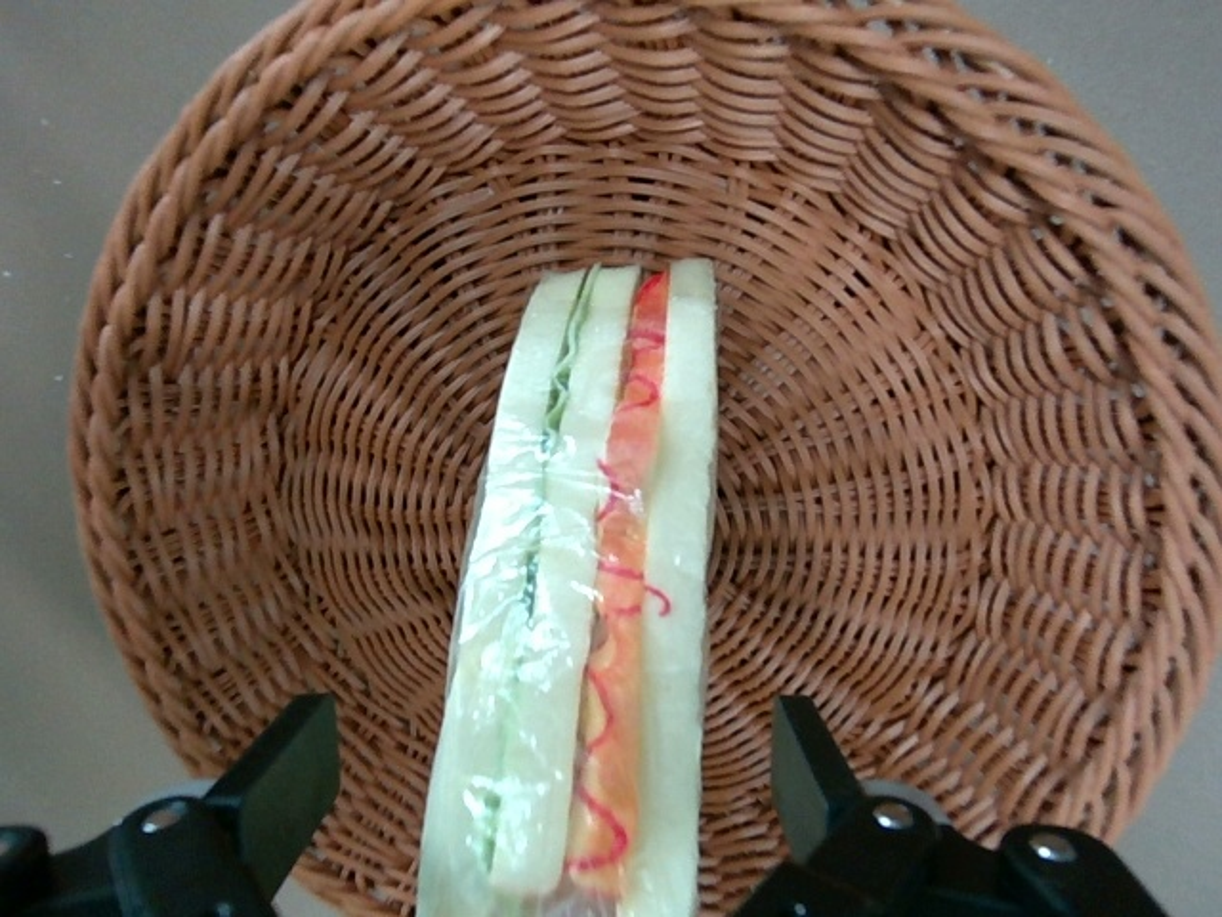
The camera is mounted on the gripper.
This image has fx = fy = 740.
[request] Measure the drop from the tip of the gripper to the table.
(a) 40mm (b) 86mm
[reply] (b)
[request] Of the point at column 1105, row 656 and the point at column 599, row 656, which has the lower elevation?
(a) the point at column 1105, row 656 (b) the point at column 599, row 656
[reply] (a)
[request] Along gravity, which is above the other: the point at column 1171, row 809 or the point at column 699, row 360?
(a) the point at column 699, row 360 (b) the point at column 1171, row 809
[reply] (a)
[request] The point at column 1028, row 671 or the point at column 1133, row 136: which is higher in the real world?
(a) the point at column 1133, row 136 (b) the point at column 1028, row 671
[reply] (b)
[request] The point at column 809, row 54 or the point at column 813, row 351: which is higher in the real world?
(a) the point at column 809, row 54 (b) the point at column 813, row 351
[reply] (a)
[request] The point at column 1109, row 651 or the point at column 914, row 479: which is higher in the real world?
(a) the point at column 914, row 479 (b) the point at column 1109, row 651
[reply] (b)
